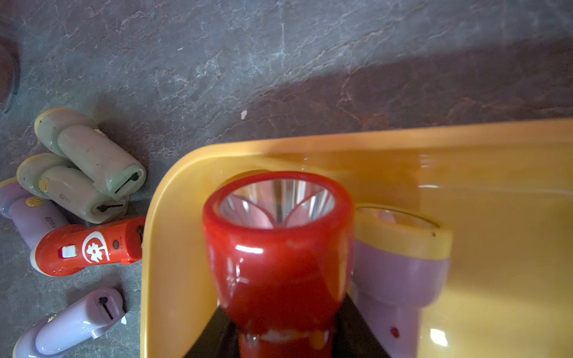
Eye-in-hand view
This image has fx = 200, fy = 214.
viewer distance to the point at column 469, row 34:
0.11 metres
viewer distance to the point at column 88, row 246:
0.18 metres
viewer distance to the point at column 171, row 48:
0.20 metres
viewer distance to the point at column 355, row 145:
0.07 metres
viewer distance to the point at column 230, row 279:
0.06 metres
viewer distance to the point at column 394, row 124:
0.12 metres
